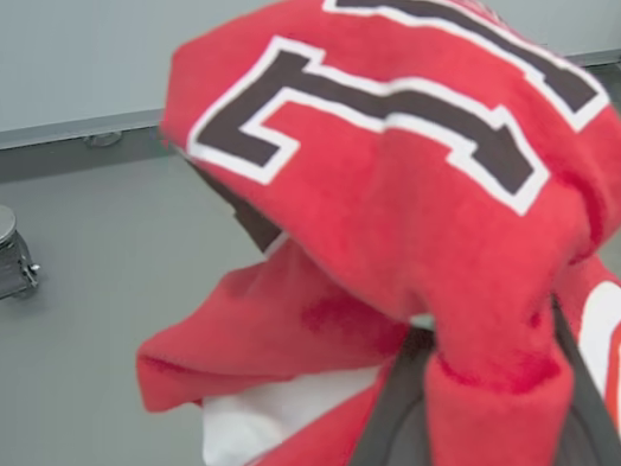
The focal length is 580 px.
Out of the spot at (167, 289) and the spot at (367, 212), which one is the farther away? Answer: Comparing how far the spot at (167, 289) and the spot at (367, 212) are from the camera, the farther is the spot at (167, 289).
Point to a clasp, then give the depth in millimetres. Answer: This image doesn't seem to have a clasp in it.
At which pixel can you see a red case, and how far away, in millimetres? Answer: I don't see the red case anywhere in the frame.
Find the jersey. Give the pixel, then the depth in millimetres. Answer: (414, 180), 69 millimetres
